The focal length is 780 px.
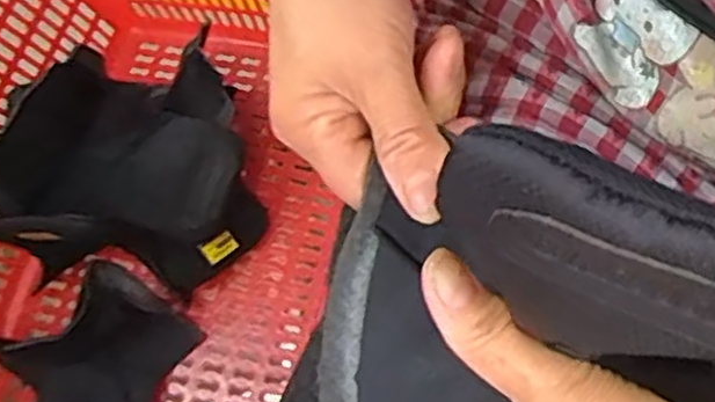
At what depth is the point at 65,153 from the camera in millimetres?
716

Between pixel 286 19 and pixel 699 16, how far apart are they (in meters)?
0.146

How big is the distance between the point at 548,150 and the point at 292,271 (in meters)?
0.636

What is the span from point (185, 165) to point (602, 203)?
596 mm

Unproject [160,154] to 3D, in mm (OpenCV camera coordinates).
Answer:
(-164, -43, 713)

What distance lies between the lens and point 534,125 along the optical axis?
0.994 feet

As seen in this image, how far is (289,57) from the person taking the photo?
0.282m

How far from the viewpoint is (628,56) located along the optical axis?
0.285 metres

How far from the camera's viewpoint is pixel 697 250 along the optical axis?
15.4cm

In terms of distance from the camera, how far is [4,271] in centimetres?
81.3

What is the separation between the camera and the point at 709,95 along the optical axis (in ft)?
0.846

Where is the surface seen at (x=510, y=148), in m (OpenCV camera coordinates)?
(0.033, -0.011, 0.162)

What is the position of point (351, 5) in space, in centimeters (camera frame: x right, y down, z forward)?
(-0.1, -6.9, 27.3)

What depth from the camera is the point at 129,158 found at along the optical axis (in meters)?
0.708

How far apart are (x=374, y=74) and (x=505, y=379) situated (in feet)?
0.363

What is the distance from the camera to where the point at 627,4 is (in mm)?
278

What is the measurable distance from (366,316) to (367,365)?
0.017 m
